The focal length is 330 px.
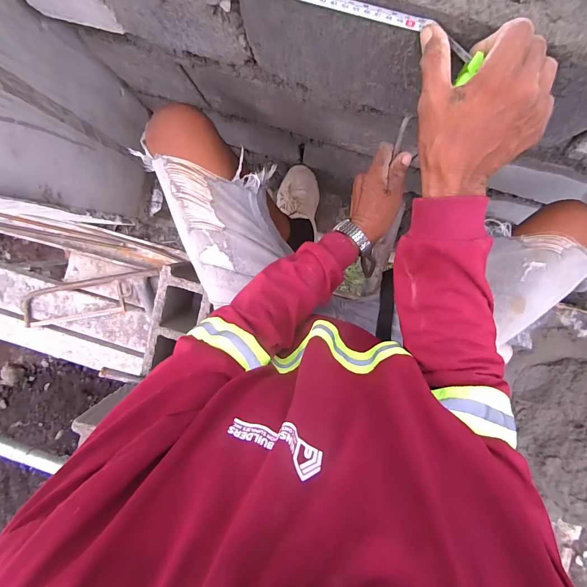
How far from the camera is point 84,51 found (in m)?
0.56

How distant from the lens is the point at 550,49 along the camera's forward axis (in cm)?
28.4

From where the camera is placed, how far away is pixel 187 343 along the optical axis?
34.7 centimetres

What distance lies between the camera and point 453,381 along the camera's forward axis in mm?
341

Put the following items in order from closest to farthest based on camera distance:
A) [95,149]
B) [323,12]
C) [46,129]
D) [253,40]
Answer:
1. [323,12]
2. [253,40]
3. [46,129]
4. [95,149]

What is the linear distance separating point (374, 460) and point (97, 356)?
0.98m

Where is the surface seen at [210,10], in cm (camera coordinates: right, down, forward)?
(-9.2, -31.2, 36.1)

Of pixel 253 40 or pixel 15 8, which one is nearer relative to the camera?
pixel 253 40

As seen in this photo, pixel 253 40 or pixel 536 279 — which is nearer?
pixel 253 40

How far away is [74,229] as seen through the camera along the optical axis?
972mm

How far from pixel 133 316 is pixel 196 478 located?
0.85 m

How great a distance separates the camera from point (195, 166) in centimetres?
48.8

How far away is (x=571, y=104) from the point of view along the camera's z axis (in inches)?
13.65

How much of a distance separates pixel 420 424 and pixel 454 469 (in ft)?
0.13

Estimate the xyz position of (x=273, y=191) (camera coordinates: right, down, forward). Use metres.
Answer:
(-0.058, -0.290, 0.935)

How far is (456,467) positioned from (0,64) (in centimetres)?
72.9

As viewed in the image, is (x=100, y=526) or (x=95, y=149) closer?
(x=100, y=526)

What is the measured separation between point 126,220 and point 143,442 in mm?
806

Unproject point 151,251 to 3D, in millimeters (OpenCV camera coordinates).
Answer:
(-412, -123, 950)

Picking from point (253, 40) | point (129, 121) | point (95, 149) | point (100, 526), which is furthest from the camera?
point (129, 121)

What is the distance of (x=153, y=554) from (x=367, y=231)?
0.42m

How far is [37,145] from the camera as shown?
1.789ft

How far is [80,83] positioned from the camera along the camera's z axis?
23.73 inches
